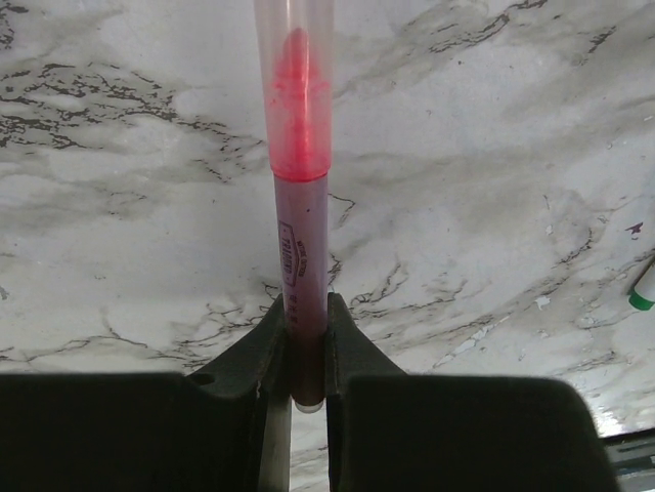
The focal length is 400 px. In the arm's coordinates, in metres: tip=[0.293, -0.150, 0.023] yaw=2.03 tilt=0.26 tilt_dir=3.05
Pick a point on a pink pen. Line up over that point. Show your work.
Pink pen: pixel (297, 142)
Going straight down, the gripper lands at: (310, 284)
Gap right in the image ≈ -0.004 m
Gap up in the image ≈ 0.078 m
Image right, in the arm's axes = (cos(yaw), sin(yaw)) = (cos(2.03), sin(2.03)) = (-0.443, 0.896)
Image up, in the arm's axes = (-sin(yaw), cos(yaw)) = (-0.896, -0.443)
Move = gap right × image right + gap up × image up = -0.004 × (-0.443, 0.896) + 0.078 × (-0.896, -0.443) = (-0.068, -0.038) m
Goal = tip + move = (0.293, -0.150) + (-0.068, -0.038) = (0.225, -0.188) m
Distance to move = √((-0.068)² + (-0.038)²) = 0.078 m
Lined up before the move (within 0.02 m)? 0.078 ≥ 0.02, so no
